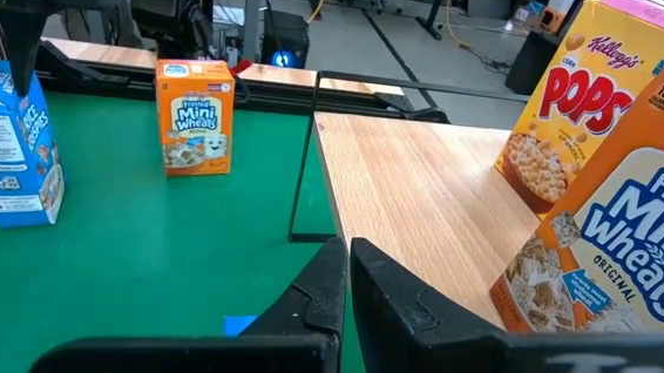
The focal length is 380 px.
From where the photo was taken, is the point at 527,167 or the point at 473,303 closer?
the point at 473,303

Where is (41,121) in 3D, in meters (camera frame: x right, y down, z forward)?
(-0.251, -0.056, 0.318)

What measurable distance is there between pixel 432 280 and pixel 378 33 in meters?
4.13

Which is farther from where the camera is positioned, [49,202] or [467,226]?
[49,202]

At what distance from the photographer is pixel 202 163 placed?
16.73 inches

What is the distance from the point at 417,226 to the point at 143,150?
363 millimetres

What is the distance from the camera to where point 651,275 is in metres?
0.12

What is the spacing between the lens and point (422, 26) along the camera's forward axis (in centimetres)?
455.0

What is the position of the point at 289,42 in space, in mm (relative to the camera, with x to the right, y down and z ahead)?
(-218, -725, 1933)

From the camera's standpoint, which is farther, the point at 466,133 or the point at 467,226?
the point at 466,133

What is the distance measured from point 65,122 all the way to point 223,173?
0.22 metres

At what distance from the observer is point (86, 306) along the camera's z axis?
0.29 m

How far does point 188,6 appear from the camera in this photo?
46.9 cm

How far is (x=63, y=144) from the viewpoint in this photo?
0.43 meters

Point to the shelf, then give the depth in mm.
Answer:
(415, 196), 246 mm

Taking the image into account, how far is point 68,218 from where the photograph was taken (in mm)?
349

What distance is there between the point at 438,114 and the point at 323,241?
0.34m

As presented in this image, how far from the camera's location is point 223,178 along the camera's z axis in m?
0.44
